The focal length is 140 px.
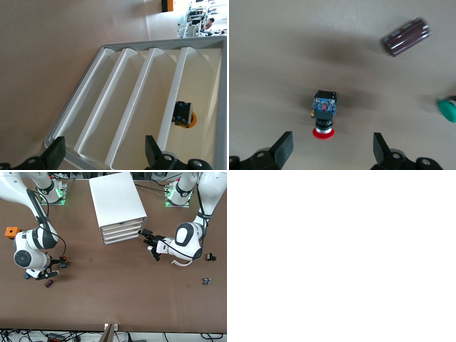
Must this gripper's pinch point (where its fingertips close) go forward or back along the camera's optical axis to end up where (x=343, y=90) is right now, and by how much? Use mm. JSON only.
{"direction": "forward", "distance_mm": 73}

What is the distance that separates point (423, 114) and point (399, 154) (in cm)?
17.6

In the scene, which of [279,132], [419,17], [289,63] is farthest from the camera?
[279,132]

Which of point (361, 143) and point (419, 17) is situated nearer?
point (419, 17)

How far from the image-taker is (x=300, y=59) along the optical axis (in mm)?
219

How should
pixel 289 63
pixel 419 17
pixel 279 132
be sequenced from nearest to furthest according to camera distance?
pixel 419 17 < pixel 289 63 < pixel 279 132

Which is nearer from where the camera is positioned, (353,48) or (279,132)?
(353,48)

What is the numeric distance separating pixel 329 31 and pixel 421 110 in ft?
0.681

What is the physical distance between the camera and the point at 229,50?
21.7 cm

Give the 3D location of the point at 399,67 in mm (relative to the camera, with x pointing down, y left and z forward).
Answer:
(-29, -89, 218)

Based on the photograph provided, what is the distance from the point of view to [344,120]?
0.259 meters

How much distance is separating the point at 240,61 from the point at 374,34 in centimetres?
21.9

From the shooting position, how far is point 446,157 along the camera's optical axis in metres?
0.284

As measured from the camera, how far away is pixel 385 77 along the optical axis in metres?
0.225

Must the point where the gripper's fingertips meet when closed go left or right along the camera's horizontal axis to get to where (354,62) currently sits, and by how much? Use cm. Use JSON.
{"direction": "right", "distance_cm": 2.8}

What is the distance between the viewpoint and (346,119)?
25.8 centimetres

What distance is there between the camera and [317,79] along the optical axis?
0.757ft

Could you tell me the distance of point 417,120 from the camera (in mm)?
253

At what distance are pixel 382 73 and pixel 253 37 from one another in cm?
20.9

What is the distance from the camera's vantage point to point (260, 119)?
26.5 centimetres

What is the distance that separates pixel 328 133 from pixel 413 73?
6.84 inches

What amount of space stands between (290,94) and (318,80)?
0.191 feet

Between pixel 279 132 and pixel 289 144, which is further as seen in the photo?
pixel 279 132

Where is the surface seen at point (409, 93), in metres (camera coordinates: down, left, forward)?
(0.013, -0.112, 0.234)

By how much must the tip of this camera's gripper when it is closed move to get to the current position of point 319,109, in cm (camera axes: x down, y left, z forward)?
(-2.1, 2.7, 5.7)

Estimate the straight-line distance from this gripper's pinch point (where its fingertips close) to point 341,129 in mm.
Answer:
106

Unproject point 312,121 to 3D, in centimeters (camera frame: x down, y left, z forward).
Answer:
(7.0, 6.0, 26.3)
